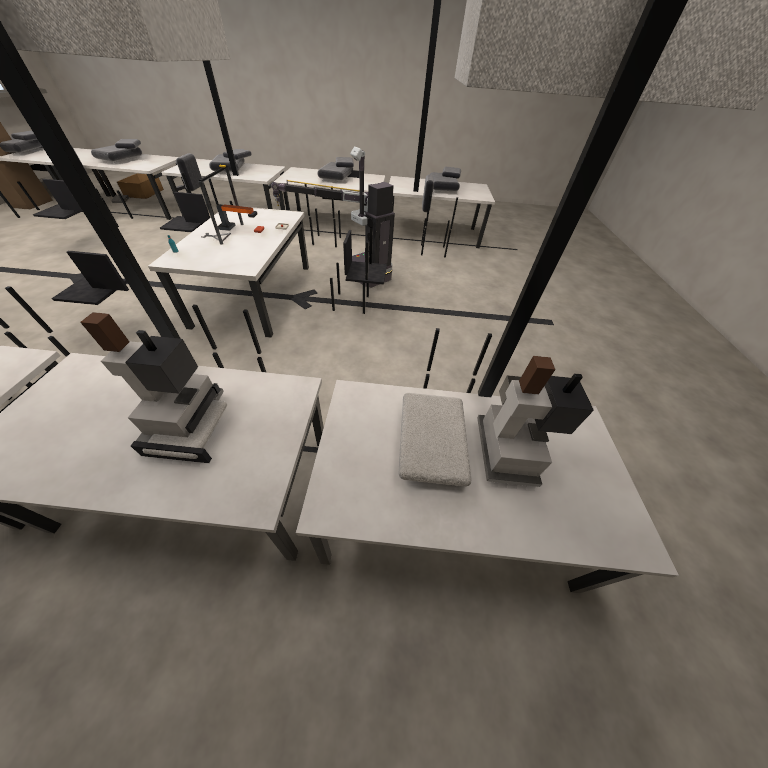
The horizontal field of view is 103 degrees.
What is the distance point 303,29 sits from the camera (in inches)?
212.20

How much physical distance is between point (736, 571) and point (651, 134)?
7052mm

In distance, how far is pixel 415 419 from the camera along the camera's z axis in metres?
1.673

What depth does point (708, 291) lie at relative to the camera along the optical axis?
13.484ft

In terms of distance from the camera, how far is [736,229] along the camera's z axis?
12.600 feet

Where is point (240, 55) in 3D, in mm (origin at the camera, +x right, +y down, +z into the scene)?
(-2714, -6213, 5698)

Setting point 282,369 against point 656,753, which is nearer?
point 656,753

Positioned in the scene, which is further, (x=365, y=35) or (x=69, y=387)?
(x=365, y=35)

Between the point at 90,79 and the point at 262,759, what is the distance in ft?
35.149

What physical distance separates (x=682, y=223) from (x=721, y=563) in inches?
197.26

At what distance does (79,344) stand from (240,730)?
11.958 feet

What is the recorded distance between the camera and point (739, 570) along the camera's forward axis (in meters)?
2.025

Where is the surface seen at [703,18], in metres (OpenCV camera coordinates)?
(0.870, -0.995, 0.820)

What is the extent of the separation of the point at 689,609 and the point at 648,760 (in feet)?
2.800

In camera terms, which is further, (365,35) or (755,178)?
(365,35)

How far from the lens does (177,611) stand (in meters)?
1.722

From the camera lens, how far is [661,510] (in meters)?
2.275

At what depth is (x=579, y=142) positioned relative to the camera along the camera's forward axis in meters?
6.188

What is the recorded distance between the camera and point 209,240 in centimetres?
323.9

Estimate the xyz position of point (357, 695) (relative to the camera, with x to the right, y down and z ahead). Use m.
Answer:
(-0.135, 1.589, 1.537)

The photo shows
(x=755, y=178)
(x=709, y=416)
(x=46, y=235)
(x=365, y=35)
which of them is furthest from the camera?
(x=365, y=35)

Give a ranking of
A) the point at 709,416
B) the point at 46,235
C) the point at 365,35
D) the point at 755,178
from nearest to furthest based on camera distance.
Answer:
the point at 709,416
the point at 755,178
the point at 46,235
the point at 365,35

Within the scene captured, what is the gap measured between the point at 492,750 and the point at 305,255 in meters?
4.841
